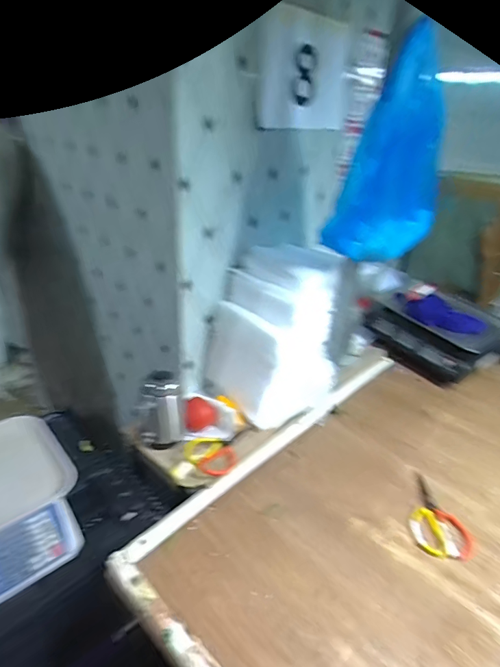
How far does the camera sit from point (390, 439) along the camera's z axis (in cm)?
93.6

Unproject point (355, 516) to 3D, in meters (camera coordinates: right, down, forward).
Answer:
(0.189, 0.326, 0.741)

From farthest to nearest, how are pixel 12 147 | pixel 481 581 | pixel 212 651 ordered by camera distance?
pixel 12 147, pixel 481 581, pixel 212 651

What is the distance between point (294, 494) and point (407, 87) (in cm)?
74.2

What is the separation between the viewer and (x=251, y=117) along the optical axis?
2.764 feet

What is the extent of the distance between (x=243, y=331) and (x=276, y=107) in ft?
1.564

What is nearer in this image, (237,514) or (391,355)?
(237,514)

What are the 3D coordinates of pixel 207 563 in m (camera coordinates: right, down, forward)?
(-0.067, 0.358, 0.646)

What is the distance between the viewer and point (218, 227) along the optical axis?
0.878 m

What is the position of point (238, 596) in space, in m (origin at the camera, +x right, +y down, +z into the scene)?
(-0.017, 0.388, 0.612)

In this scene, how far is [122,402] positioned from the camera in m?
1.250

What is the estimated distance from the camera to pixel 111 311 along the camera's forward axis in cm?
112.5

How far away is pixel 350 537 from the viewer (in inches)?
27.81

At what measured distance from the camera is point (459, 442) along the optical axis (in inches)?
37.75

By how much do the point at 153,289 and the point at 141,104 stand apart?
0.366 meters

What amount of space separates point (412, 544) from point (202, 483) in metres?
0.377

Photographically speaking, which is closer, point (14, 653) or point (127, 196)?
point (14, 653)

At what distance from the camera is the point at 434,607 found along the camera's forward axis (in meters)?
0.622

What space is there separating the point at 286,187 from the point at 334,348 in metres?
0.401

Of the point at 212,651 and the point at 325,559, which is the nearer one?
the point at 212,651

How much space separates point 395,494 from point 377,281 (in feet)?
2.544

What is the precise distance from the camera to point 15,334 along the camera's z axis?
1.627 m

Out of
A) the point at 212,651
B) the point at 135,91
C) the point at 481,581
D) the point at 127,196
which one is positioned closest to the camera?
the point at 212,651
